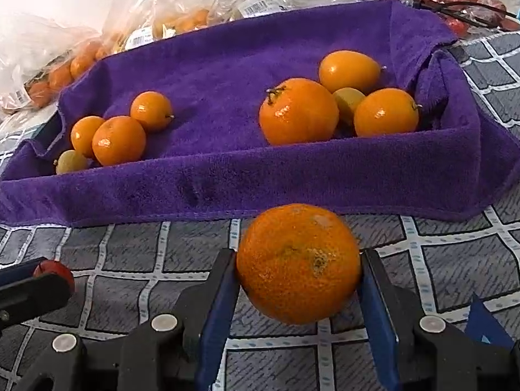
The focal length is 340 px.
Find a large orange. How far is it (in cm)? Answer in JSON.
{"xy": [299, 254], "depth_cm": 10.2}
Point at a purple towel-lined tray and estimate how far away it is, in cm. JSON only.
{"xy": [210, 166], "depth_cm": 15.9}
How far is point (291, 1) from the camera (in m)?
0.30
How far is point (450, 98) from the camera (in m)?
0.17
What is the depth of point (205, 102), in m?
0.27
